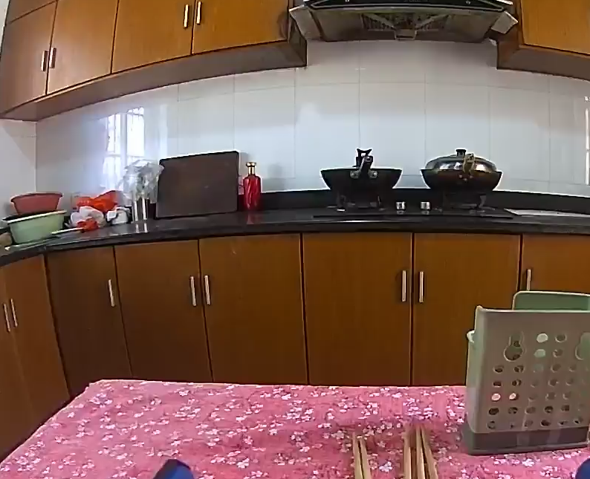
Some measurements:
the spot at pixel x=296, y=261 vs the pale green perforated utensil holder, which is further away
The spot at pixel x=296, y=261
Are the camera and the dark counter @ x=391, y=220 separated by more than 300cm? Write 1 for yes and 0 for no.
0
